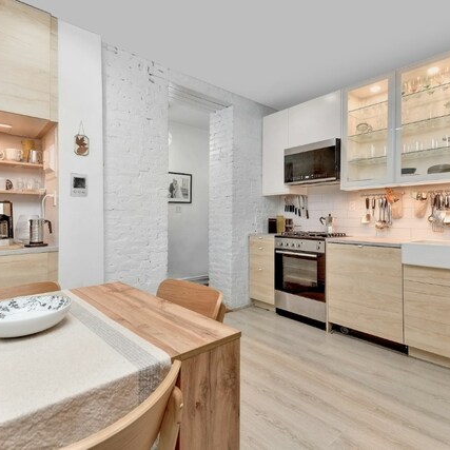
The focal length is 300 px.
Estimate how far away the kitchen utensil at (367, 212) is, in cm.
321.7
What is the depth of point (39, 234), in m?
2.328
